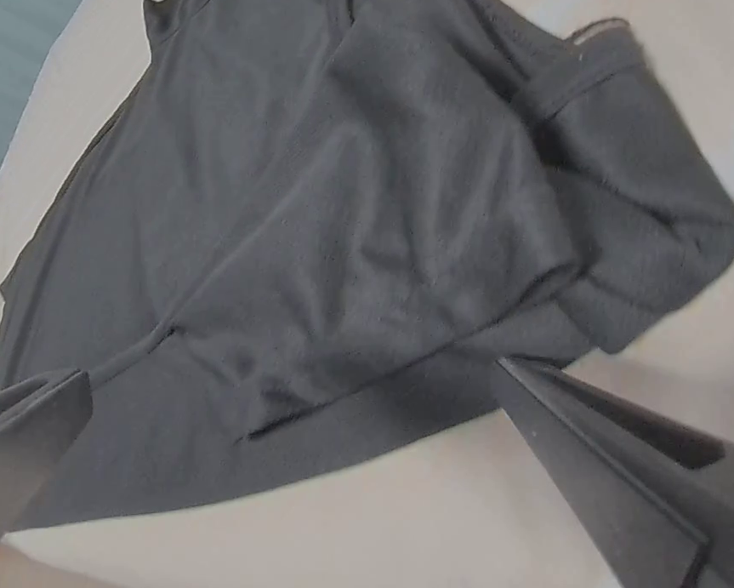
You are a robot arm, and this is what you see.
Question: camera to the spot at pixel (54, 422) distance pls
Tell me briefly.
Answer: 3.1 inches.

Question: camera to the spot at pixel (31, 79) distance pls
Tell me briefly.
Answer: 59.0 inches.

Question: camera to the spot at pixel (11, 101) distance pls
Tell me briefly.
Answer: 61.5 inches.

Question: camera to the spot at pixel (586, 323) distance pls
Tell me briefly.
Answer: 4.0 inches.

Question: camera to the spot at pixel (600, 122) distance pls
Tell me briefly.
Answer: 3.9 inches.

